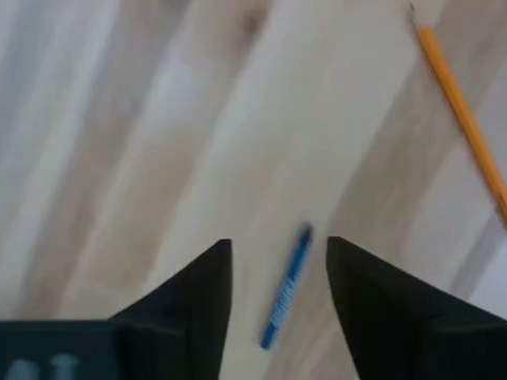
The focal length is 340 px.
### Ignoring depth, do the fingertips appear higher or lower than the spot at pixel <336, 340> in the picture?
Higher

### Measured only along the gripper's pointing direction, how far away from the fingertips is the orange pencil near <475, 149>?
Roughly 0.110 m

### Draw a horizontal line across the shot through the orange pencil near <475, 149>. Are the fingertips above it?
No

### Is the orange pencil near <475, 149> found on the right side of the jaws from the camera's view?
Yes

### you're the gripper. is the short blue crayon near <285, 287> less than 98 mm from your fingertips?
No

